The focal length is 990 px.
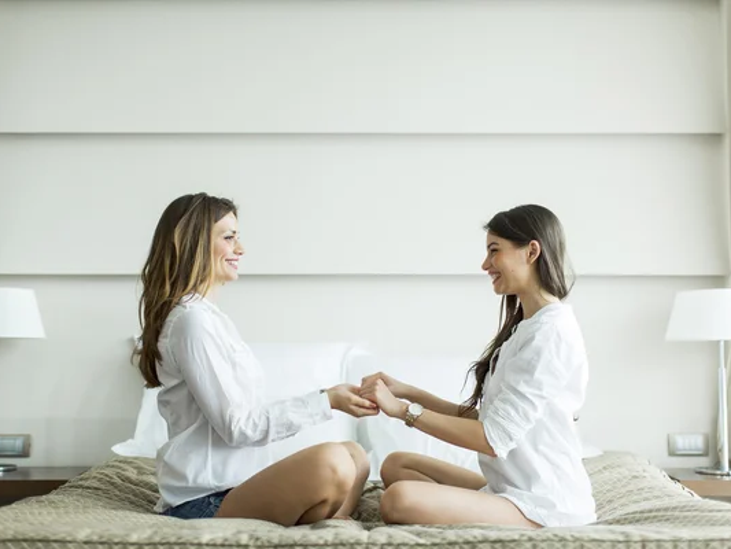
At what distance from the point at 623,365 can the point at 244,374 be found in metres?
1.89

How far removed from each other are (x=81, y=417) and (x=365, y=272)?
1211 millimetres

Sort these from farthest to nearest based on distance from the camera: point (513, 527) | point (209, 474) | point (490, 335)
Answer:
point (490, 335)
point (209, 474)
point (513, 527)

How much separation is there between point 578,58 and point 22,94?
2138 mm

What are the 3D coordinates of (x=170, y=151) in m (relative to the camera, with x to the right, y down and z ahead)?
(-0.75, -0.47, 3.80)

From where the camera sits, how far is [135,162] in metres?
3.80

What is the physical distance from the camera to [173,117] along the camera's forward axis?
12.4 feet

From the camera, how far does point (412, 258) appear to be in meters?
3.77

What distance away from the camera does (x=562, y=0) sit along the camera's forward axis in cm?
384

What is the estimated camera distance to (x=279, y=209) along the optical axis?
3.79 meters

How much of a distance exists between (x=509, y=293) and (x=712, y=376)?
1.69 metres

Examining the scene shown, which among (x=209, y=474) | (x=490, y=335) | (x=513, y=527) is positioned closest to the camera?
(x=513, y=527)

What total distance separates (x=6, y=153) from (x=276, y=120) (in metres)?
1.05

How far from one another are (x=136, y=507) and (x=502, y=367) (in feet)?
3.29

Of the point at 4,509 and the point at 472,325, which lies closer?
the point at 4,509

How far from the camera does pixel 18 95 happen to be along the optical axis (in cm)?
379

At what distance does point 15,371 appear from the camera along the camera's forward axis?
377 centimetres

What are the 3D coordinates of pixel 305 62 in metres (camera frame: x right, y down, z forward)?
(-0.23, -0.81, 3.81)

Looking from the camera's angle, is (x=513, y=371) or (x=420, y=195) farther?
(x=420, y=195)

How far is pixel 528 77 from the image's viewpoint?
3.82 metres

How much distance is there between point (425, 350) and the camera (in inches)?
148

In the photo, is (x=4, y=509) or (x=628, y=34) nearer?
(x=4, y=509)

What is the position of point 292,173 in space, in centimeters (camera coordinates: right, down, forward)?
(-28, -39, 380)
